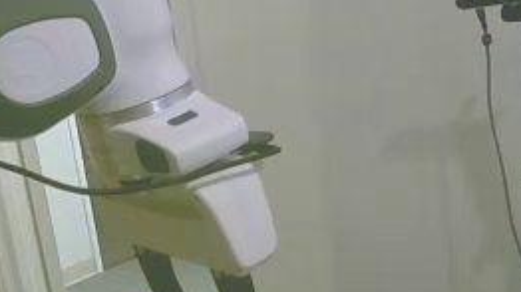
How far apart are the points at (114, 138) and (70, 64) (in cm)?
7.3
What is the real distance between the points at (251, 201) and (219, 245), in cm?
3.9
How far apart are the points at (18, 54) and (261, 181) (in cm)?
17.5
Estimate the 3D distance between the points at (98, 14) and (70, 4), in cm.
2.1
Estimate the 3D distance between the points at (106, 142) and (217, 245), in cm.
10.5
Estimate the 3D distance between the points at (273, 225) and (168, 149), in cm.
9.0
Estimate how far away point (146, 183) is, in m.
0.561
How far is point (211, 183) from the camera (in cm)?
50.9
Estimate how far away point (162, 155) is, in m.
0.509
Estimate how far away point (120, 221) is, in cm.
63.9
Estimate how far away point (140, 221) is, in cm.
61.1
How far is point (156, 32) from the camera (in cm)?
52.4
